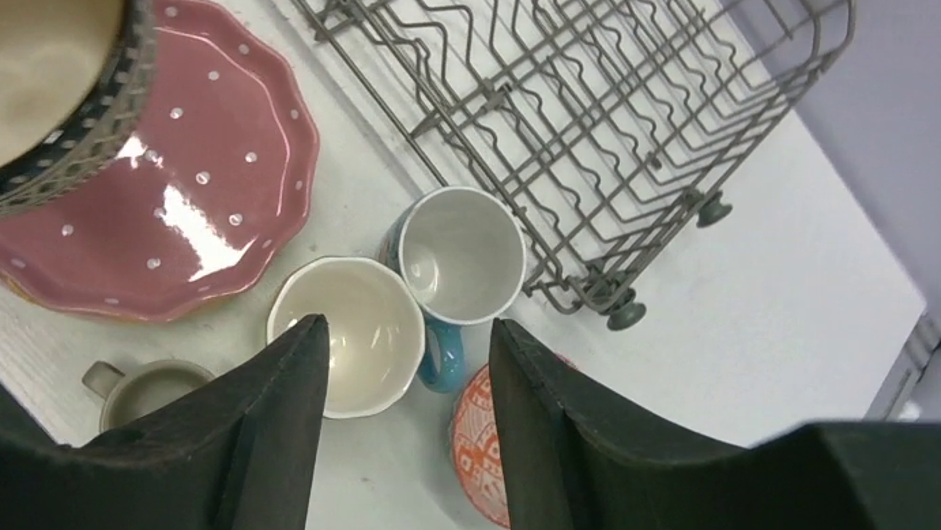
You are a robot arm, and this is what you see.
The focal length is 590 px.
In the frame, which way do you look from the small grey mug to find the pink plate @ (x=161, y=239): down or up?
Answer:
up
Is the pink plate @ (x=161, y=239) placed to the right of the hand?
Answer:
No
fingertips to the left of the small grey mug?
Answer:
No
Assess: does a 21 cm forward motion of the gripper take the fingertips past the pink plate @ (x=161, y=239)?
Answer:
Yes
